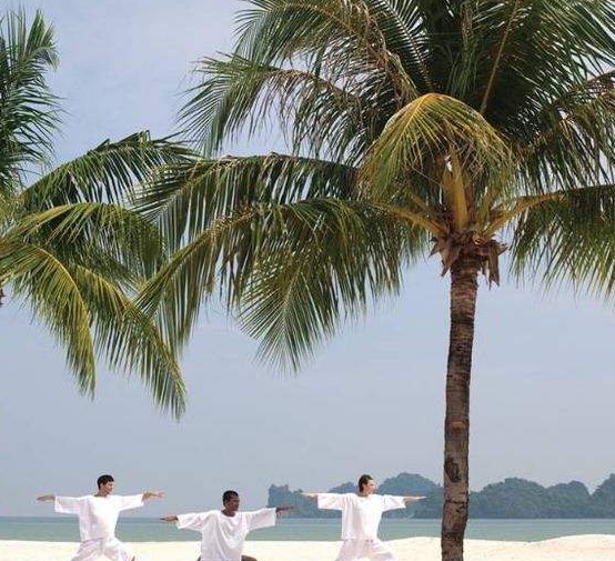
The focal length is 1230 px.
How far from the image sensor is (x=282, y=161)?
12.1 metres

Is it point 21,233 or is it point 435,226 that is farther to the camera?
point 21,233

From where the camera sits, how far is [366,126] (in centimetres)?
1218

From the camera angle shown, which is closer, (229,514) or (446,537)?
(446,537)

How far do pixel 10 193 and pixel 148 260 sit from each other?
2.21 meters

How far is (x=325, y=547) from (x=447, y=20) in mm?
14260

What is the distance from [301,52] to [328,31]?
0.46m

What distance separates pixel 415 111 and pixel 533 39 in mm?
2396

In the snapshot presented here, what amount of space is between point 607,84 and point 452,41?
1.55 m

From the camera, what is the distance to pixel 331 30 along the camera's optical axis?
11668 mm

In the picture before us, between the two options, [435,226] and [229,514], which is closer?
[435,226]

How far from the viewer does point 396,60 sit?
1124 centimetres

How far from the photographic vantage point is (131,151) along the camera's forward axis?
1508 cm

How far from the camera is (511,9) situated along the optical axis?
1141cm

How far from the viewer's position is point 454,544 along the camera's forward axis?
38.1ft

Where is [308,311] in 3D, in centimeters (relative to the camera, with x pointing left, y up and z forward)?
(-1, -32, 1279)

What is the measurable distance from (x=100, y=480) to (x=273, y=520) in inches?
106

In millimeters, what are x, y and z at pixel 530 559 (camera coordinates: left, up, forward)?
(-3621, -4533, 19805)

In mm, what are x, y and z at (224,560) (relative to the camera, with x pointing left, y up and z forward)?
(927, -3133, 13688)

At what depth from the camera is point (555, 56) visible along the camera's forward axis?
11558 millimetres

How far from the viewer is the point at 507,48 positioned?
11590 mm
